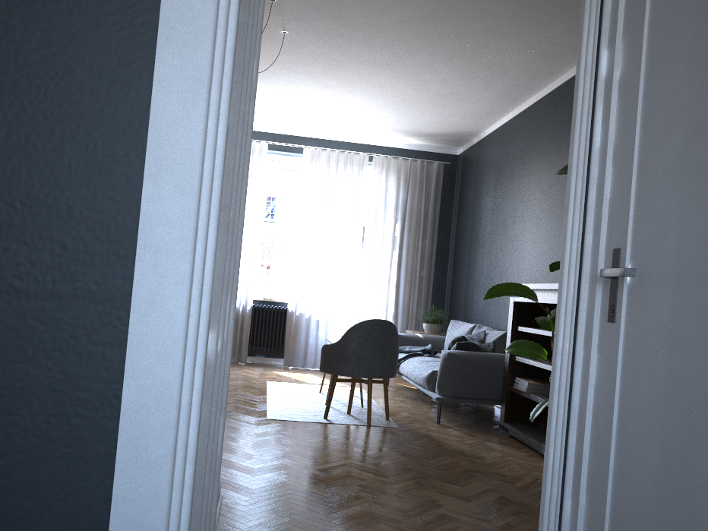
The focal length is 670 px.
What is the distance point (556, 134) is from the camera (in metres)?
5.84

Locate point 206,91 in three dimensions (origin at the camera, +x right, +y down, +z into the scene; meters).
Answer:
(-0.21, -0.25, 0.95)

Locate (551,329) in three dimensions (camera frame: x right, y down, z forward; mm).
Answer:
(925, 298, 3140)

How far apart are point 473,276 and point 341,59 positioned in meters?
3.09

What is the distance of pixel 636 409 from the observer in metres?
1.73

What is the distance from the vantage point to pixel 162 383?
0.93 m

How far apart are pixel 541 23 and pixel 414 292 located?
4402mm

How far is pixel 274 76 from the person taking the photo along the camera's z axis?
6513 millimetres

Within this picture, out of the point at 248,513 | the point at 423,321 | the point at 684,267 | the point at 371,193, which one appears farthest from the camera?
the point at 371,193

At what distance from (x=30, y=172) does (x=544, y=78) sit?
18.3ft

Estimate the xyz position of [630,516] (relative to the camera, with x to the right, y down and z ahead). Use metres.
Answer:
(0.71, 0.64, 1.71)

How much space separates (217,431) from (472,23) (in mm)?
3921

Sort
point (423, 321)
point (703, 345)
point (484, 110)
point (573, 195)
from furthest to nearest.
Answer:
point (423, 321)
point (484, 110)
point (573, 195)
point (703, 345)

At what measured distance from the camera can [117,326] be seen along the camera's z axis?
96 cm

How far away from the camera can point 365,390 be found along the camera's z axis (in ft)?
22.7

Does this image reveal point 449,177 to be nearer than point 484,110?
No

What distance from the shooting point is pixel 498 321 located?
22.3 ft

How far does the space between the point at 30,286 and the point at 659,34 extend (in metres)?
1.67

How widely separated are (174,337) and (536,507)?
9.47ft

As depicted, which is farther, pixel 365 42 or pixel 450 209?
pixel 450 209

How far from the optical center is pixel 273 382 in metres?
6.91

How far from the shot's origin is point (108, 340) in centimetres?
95

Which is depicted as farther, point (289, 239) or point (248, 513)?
point (289, 239)
